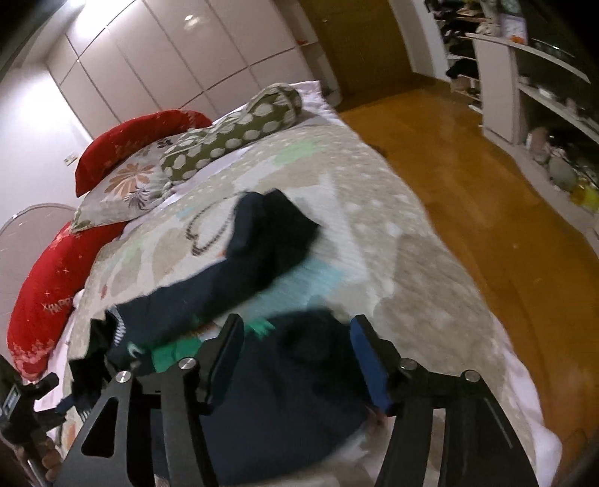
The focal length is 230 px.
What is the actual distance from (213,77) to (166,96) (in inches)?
18.06

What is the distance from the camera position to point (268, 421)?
12.8 centimetres

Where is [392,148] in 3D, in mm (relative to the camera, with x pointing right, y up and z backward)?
(591, 669, -1204)

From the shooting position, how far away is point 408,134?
4.044 feet

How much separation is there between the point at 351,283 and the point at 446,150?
133.5 cm

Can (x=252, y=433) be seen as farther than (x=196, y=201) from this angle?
No

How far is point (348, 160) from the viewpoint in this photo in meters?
0.301

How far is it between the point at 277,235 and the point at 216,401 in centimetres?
15.5

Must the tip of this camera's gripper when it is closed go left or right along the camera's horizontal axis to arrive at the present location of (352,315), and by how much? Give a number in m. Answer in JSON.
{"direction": "right", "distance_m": 0.042}

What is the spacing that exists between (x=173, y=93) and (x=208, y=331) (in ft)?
7.016

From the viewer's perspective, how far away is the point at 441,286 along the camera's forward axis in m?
0.159

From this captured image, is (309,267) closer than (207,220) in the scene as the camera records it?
Yes

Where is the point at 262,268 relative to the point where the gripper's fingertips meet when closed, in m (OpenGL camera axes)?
(-0.029, 0.028, -0.070)

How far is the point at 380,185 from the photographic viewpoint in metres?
0.250

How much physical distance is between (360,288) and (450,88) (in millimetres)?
2480

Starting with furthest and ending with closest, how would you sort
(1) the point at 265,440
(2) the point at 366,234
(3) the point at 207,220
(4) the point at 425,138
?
(4) the point at 425,138 > (3) the point at 207,220 > (2) the point at 366,234 > (1) the point at 265,440

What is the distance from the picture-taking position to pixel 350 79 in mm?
1869

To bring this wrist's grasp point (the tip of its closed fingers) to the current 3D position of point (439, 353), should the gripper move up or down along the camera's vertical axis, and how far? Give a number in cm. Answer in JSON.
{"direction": "down", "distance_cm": 3.0}

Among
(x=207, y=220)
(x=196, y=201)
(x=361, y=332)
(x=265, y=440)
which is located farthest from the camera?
(x=196, y=201)

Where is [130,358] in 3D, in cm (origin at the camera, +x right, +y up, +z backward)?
(-20.2, -12.3, -21.0)

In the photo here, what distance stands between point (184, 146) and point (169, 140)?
285 millimetres

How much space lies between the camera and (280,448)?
0.115m

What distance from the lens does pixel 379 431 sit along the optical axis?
0.368ft

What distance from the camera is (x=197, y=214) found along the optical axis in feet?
1.226

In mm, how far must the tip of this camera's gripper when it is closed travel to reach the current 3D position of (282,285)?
83

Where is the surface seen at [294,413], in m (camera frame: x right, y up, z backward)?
(-0.001, -0.102, -0.127)

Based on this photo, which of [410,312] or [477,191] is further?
[477,191]
